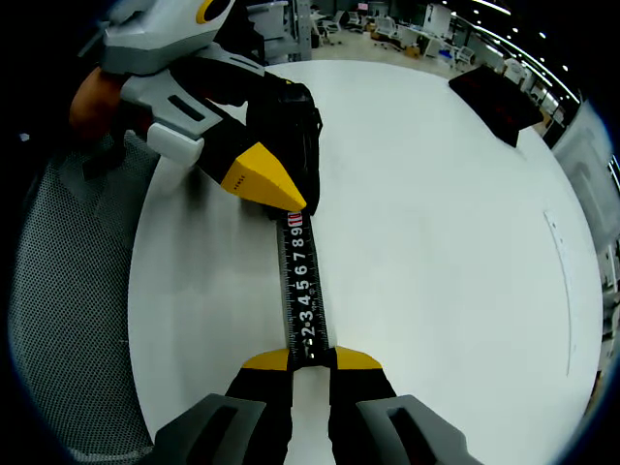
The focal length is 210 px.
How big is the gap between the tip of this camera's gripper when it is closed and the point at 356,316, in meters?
0.031

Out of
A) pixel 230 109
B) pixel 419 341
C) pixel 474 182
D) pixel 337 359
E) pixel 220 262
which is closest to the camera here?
pixel 337 359

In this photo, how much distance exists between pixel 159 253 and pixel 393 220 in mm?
213

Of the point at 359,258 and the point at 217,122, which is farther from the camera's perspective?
the point at 359,258

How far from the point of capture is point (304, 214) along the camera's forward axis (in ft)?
0.479

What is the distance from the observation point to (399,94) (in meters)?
0.242

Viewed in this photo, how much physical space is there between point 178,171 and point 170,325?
0.173 m

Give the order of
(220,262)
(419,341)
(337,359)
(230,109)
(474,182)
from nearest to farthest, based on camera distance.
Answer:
1. (337,359)
2. (419,341)
3. (220,262)
4. (474,182)
5. (230,109)

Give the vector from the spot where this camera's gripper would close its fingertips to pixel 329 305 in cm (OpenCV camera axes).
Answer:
(0.8, -2.1, 1.1)

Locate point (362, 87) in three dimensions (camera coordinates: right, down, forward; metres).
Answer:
(0.079, -0.247, 0.244)

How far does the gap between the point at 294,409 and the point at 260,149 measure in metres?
0.170

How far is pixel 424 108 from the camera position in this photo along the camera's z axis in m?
0.229

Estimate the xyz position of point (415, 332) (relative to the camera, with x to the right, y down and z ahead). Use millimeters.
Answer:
(75, 64, 127)

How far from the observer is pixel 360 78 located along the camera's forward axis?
0.260 metres

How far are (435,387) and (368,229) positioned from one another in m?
0.141

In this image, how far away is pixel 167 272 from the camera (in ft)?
0.485

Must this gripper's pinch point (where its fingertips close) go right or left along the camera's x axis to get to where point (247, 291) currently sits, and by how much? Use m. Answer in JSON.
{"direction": "left", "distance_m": 0.051}

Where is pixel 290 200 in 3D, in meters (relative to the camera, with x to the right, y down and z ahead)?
(-0.013, -0.027, 0.118)

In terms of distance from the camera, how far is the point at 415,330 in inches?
5.01

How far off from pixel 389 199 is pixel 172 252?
7.86 inches

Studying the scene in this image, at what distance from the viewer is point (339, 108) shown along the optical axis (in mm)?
217

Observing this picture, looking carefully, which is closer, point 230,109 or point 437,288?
point 437,288

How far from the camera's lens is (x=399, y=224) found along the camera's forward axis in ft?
0.517

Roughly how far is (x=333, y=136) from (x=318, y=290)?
16.2cm

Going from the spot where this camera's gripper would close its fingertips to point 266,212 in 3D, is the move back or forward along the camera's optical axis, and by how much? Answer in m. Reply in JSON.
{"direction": "forward", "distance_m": 0.041}

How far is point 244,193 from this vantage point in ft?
0.372
